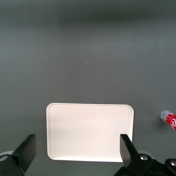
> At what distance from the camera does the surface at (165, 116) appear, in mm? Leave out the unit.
587
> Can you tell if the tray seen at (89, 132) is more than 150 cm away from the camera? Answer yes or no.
no
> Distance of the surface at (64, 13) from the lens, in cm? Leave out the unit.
57.2
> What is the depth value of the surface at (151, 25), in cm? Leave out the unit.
57.4
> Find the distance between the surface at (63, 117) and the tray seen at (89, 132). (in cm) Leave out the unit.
13.5
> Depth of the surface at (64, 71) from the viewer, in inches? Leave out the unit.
23.6
